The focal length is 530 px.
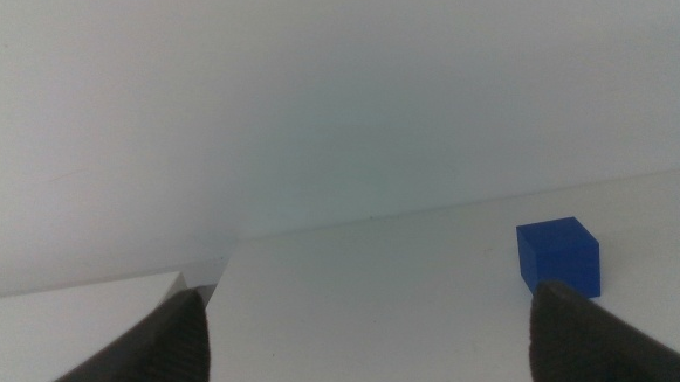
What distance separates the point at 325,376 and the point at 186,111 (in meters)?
0.365

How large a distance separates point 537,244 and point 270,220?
35.2 cm

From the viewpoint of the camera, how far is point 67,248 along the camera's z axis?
0.713 meters

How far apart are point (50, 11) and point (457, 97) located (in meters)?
0.462

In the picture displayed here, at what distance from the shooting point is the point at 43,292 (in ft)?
2.419

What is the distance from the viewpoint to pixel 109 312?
0.585 metres

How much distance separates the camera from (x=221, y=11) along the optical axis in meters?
0.586

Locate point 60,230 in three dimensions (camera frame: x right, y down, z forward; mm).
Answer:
(-362, 52, 703)

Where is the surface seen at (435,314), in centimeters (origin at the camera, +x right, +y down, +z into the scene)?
(8.3, 10.8, 45.8)

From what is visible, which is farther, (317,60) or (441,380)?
(317,60)

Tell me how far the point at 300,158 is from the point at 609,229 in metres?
0.349

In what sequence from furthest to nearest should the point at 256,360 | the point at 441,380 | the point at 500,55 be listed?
1. the point at 500,55
2. the point at 256,360
3. the point at 441,380

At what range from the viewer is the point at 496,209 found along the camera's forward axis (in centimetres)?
61.9

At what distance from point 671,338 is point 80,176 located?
0.646 metres

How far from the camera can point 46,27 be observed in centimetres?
60.5

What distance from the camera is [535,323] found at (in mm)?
113

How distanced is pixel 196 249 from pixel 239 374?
0.290 m

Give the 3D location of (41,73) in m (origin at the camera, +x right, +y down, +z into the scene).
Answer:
(-0.343, -0.136, 0.625)

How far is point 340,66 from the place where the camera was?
0.600 m

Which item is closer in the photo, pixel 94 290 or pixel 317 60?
pixel 317 60

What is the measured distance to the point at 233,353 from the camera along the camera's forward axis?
472 mm

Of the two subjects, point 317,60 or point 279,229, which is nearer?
point 317,60

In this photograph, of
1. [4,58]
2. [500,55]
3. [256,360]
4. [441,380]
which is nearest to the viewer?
[441,380]
